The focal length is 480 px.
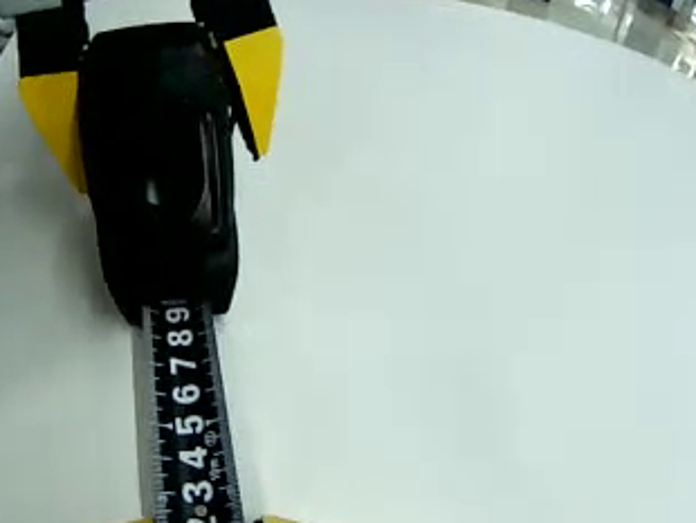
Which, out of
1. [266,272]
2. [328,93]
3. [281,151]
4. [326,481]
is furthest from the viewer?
[328,93]

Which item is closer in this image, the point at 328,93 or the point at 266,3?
the point at 266,3

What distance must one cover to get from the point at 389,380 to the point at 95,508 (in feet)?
0.340

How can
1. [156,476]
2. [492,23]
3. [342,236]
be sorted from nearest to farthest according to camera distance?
1. [156,476]
2. [342,236]
3. [492,23]

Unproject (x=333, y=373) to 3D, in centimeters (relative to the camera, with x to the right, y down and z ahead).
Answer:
(-0.4, 3.7, 15.7)

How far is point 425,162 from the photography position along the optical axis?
25.2cm

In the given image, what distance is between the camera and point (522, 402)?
0.166 metres

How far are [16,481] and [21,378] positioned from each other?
3.8 cm

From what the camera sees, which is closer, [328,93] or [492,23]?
[328,93]

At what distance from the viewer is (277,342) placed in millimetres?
160

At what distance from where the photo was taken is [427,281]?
19.4 cm

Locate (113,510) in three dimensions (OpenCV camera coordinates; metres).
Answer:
(-0.063, 0.072, 0.110)

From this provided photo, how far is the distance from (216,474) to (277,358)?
0.158ft

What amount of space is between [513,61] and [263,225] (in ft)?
1.110

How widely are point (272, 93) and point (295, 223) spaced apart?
0.195 feet

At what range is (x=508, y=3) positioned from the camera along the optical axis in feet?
12.230

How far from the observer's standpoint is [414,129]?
0.898ft

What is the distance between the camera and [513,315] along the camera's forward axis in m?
0.193

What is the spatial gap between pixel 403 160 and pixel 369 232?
63mm

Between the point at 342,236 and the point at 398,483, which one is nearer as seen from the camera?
the point at 398,483

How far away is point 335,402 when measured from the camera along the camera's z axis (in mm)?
150

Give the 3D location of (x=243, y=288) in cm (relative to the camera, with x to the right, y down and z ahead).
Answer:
(-3.8, 1.0, 17.3)

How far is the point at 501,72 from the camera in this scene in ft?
1.236
